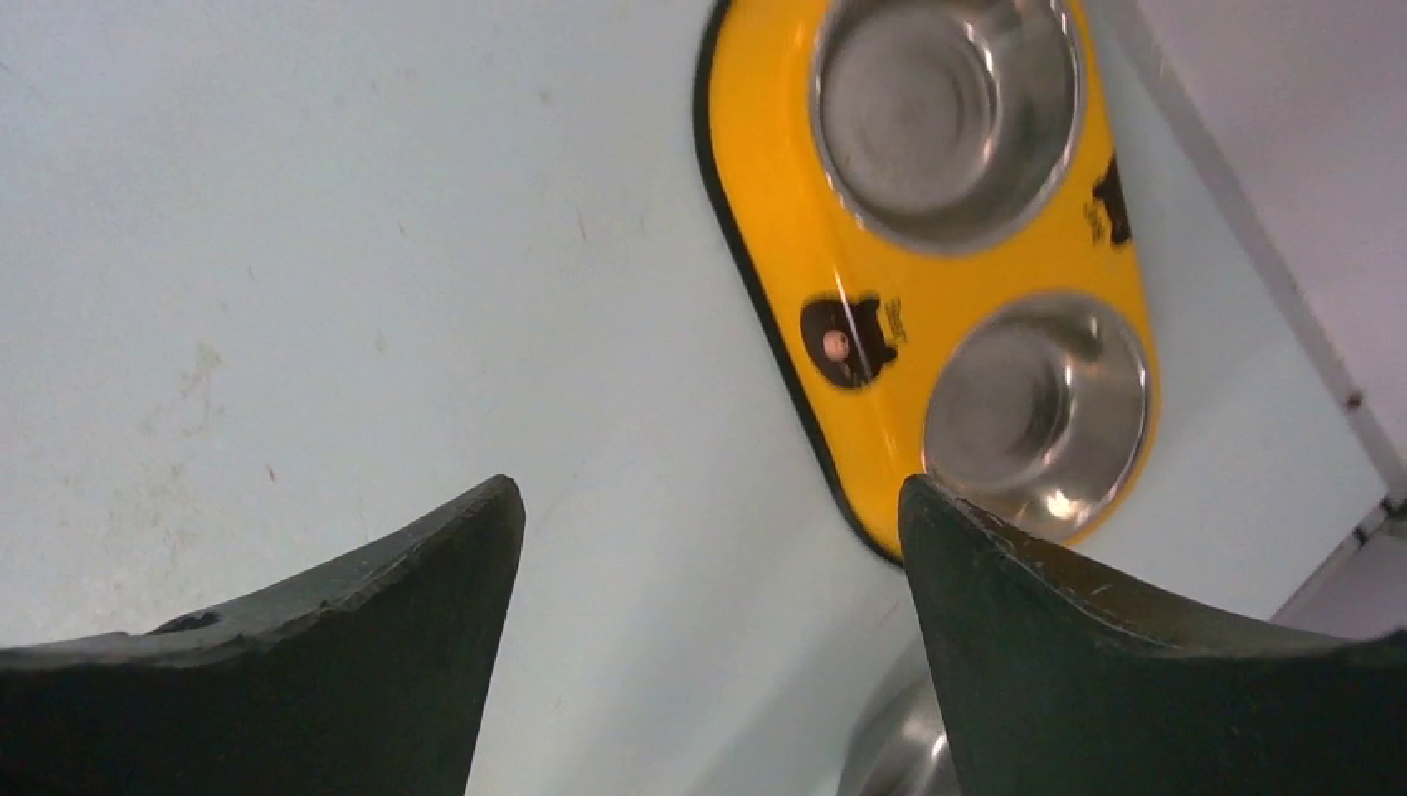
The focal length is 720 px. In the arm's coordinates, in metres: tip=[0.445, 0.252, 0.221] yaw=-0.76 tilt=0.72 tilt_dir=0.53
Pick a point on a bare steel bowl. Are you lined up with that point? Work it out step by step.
Bare steel bowl: pixel (944, 75)
Where the gripper would land if lowered vertically: (608, 353)
Gap right in the image ~ 0.175 m
Gap up in the image ~ 0.136 m
Image right, in the arm's axes = (cos(yaw), sin(yaw)) = (cos(-0.76), sin(-0.76)) = (0.725, -0.689)
Image up, in the arm's axes = (-sin(yaw), cos(yaw)) = (0.689, 0.725)
Move = gap right * image right + gap up * image up = 0.175 * (0.725, -0.689) + 0.136 * (0.689, 0.725) = (0.221, -0.022) m
Target = tip + move = (0.445, 0.252) + (0.221, -0.022) = (0.666, 0.230) m
Distance to move = sqrt(0.221**2 + (-0.022)**2) = 0.222 m
Lined up (within 0.02 m)? 0.222 >= 0.02, so no
